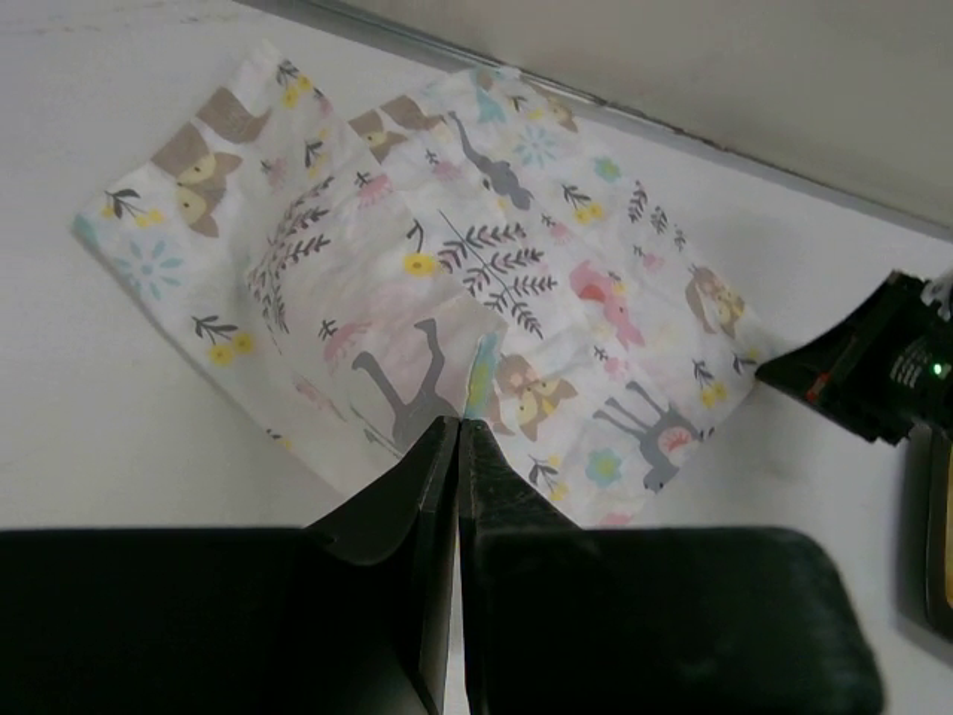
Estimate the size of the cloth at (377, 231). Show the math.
Real size: about 41.3 cm
Edges: (225, 85), (650, 494)
Size in pixels = sqrt((650 - 225)^2 + (494 - 85)^2) = 590 px
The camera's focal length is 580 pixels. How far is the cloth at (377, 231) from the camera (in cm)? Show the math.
Distance from the camera = focal length * real size / size in pixels = 580 * 41.3 / 590 = 40.6 cm
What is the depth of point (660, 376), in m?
0.431
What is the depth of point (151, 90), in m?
0.393
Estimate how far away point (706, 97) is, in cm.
52.3
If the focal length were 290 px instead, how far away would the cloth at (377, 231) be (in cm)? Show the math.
Distance from the camera = focal length * real size / size in pixels = 290 * 41.3 / 590 = 20.3 cm
